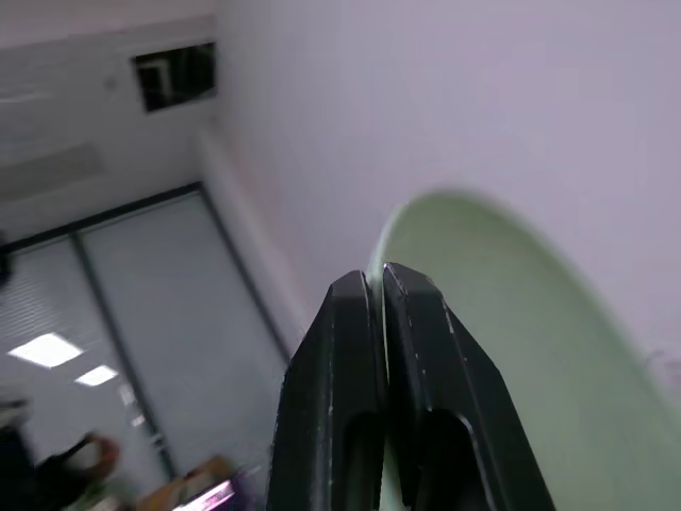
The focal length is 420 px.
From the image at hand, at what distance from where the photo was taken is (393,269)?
8.8 centimetres

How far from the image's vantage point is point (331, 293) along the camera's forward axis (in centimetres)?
8.0

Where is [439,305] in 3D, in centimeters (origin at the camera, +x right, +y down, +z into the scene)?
(1.9, 0.9, 7.6)

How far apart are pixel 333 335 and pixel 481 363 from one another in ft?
0.079

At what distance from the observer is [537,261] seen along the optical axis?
7.01 inches

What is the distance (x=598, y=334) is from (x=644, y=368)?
0.021 metres

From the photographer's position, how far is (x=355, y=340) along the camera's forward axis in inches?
2.65

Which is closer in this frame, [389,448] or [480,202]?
[389,448]

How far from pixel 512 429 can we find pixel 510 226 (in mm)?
127

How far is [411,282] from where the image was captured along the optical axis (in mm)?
82

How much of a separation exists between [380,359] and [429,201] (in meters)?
0.089

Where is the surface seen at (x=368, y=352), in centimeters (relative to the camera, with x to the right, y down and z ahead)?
(0.5, 1.5, 6.6)

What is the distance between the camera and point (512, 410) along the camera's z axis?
0.205ft

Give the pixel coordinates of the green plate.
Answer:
[511,352]

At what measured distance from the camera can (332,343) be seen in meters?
0.066

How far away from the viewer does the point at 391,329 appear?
7.8cm
